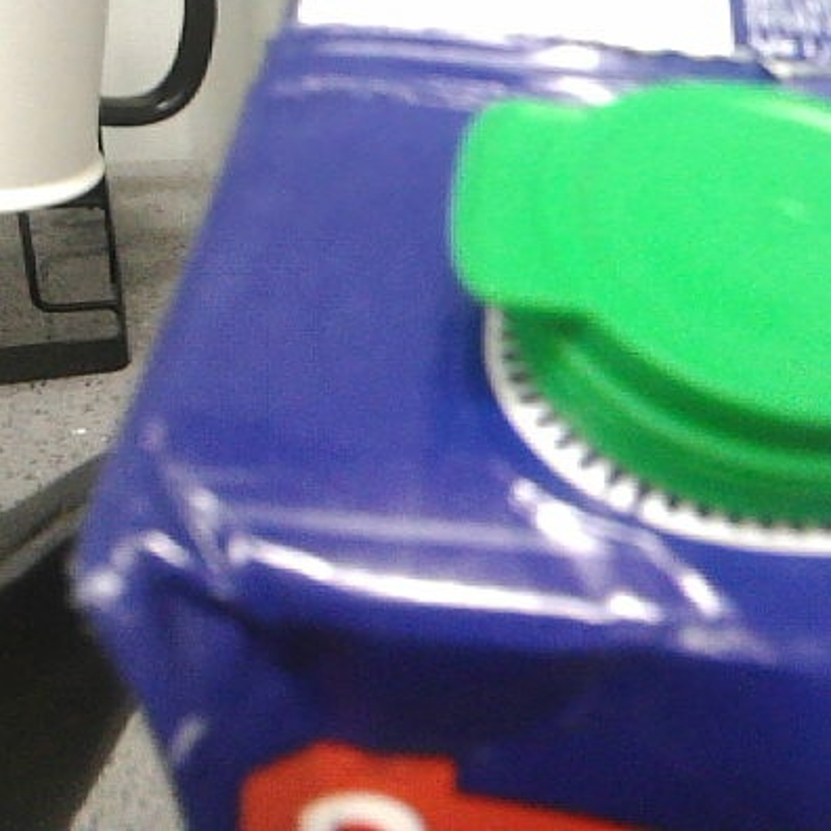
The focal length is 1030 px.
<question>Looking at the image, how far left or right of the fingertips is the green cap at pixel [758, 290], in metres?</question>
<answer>right by 0.012 m</answer>
